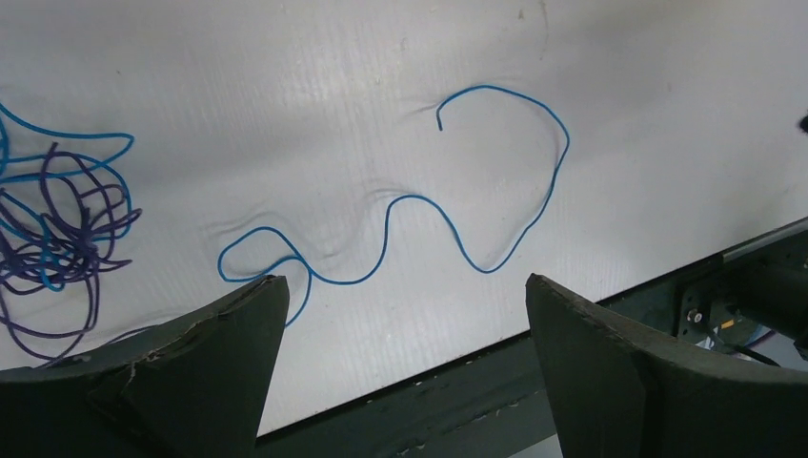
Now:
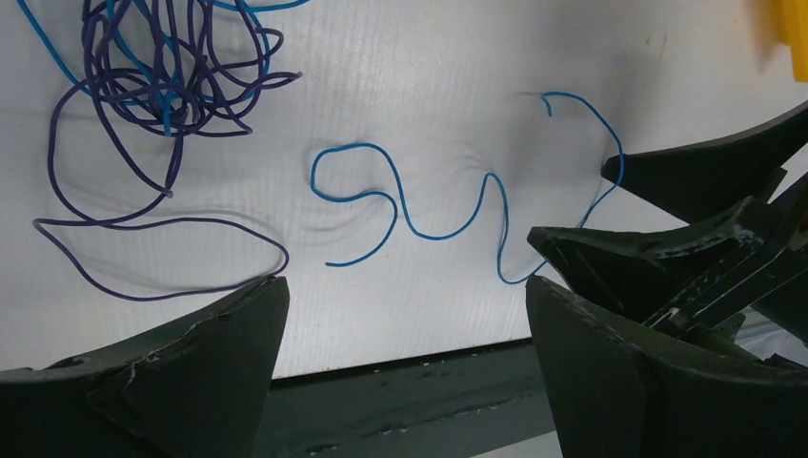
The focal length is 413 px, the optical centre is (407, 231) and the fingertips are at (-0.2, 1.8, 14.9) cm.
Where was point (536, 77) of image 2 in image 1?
[427, 86]
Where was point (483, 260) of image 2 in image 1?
[440, 270]
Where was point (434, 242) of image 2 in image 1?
[362, 283]
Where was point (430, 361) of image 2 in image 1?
[421, 379]
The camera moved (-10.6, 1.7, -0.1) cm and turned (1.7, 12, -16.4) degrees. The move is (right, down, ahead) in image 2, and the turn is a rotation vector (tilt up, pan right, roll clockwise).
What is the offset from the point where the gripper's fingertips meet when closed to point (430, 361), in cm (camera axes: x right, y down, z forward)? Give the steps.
In image 1: (421, 379)
Lens distortion: small
Corrected for the turn = (421, 379) rotated by (-1.7, -12, 16.4) degrees = (288, 382)
Parallax in x = 288 - 430 = -142 px
Pixels from centre = 288 - 407 = -119 px
Depth = (focal length * move right - pixels from centre * move ahead) / parallax = (413 * (-10.6) - (-119) * (-0.1)) / (-142) = (-4377.8 - 11.9) / (-142) = -4389.7 / (-142) = 30.9 cm
Right of the camera = (x - centre x) * depth / focal length = (430 - 407) * 30.9 / 413 = 1.7 cm
Down from the camera = (y - centre y) * depth / focal length = (361 - 231) * 30.9 / 413 = 9.7 cm
From the fingertips = (right, down, depth) - fingertips = (1.7, 9.7, 30.9) - (-0.2, 1.8, 14.9) = (1.9, 7.9, 16.0) cm
Would the fingertips close on that exact spot? no
